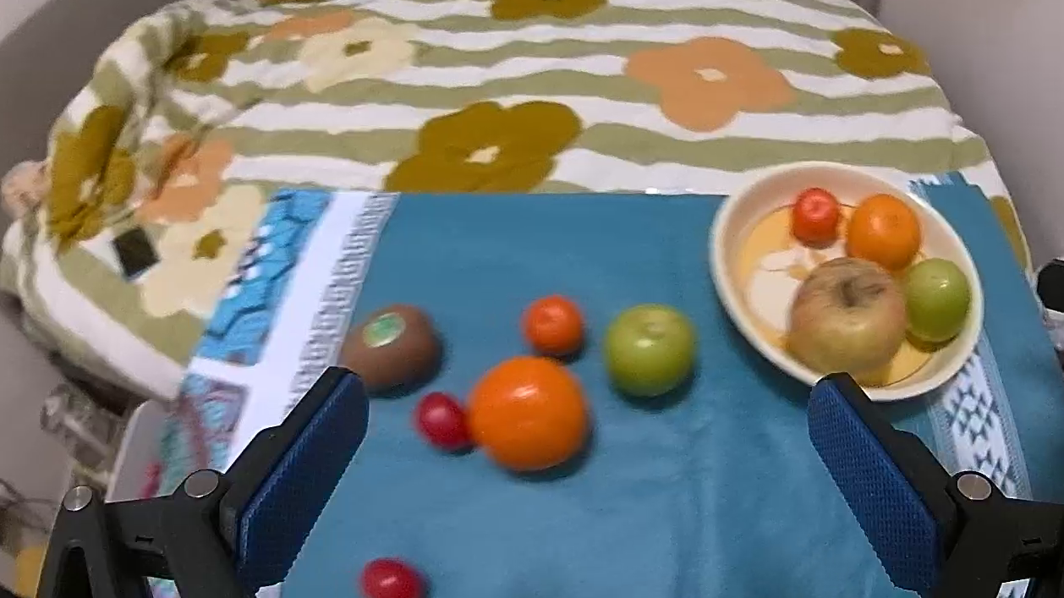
Query: Check which of the kiwi and the flowered quilt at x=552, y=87 is farther from the camera. Reply in plain English.
Result: It's the flowered quilt.
Query: Width of the green apple please. In cm, please. Reply in plain English.
Result: About 5.0 centimetres across.
Query: Which is closer: the small tangerine, the blue cloth? Reply in plain English.
Result: Pretty sure it's the blue cloth.
